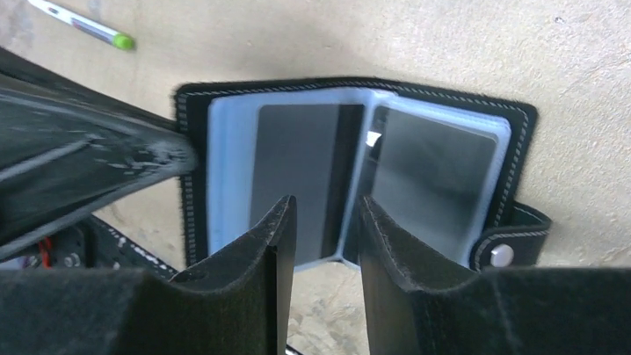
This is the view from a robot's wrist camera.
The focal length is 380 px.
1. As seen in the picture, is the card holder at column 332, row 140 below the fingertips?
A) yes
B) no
B
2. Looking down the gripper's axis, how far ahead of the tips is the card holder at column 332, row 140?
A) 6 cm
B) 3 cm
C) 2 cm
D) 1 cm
B
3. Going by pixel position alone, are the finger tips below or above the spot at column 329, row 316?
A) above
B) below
A
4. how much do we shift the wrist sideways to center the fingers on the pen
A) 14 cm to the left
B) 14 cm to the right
A
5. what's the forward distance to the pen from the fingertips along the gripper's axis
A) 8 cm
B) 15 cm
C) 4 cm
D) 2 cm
B
